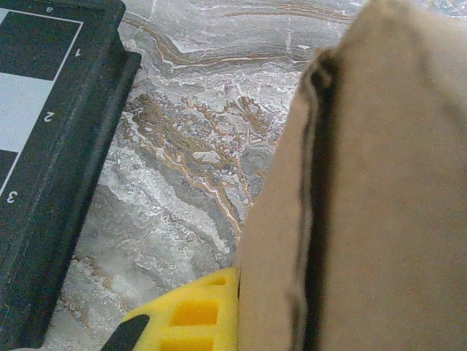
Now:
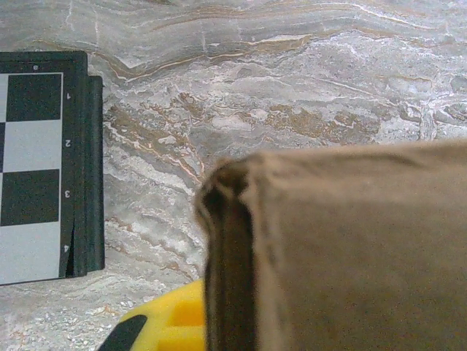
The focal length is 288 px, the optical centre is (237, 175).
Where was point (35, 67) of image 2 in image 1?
[49, 9]
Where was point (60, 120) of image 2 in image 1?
[52, 81]
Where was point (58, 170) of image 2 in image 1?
[16, 154]
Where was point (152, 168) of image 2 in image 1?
[172, 193]
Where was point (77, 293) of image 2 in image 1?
out of view
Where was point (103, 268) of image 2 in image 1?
[40, 344]
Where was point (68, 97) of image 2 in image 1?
[78, 54]
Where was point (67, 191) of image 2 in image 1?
[13, 193]
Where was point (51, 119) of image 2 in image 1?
[39, 78]
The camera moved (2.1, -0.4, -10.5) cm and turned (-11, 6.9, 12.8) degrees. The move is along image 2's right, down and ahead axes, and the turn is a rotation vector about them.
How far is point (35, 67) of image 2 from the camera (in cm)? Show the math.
In image 1: (49, 9)
Lens distortion: small
With the camera's turn undone = (49, 9) rotated by (11, -6.9, -12.8) degrees = (-86, -34)
Shift in x = -86 − 35 = -121 px
Pixels from centre = -86 − 237 = -323 px
Depth = (focal length × move right − pixels from centre × move ahead) / shift = (288 × 2.1 − (-323) × (-10.5)) / (-121) = (604.8 − 3391.5) / (-121) = -2786.7 / (-121) = 23.0 cm
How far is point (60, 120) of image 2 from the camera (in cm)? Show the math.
In image 1: (52, 81)
Lens distortion: small
With the camera's turn undone = (52, 81) rotated by (11, -6.9, -12.8) degrees = (-45, 60)
Shift in x = -45 − 60 = -105 px
Pixels from centre = -45 − 237 = -282 px
Depth = (focal length × move right − pixels from centre × move ahead) / shift = (288 × 2.1 − (-282) × (-10.5)) / (-105) = (604.8 − 2961) / (-105) = -2356.2 / (-105) = 22.4 cm
